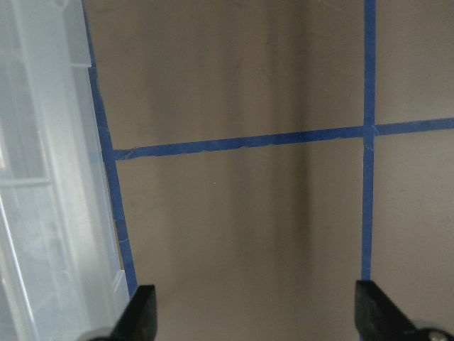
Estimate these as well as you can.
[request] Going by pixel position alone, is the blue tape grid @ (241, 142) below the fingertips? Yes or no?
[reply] No.
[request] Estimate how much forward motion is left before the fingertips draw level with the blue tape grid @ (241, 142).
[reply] Measured along the approach axis, the fingertips are short of the blue tape grid @ (241, 142) by 5.9 in.
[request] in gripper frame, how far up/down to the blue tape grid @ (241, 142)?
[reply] In the tool frame, the vertical correction needed to align with the blue tape grid @ (241, 142) is 2.6 in up.
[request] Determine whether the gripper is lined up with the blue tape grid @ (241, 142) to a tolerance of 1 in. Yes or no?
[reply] No.
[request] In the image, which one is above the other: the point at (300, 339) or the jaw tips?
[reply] In the image, the jaw tips are above the point at (300, 339).
